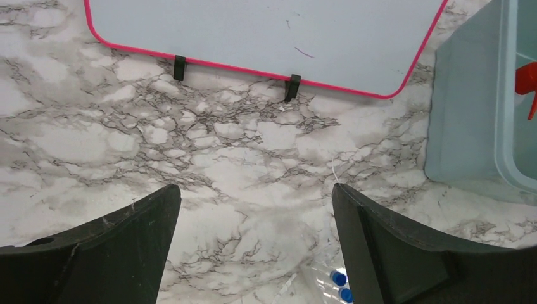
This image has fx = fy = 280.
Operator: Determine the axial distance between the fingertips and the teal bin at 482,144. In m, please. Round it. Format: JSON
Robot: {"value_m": 0.13}
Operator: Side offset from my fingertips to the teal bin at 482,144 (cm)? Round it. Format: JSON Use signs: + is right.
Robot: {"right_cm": 26}
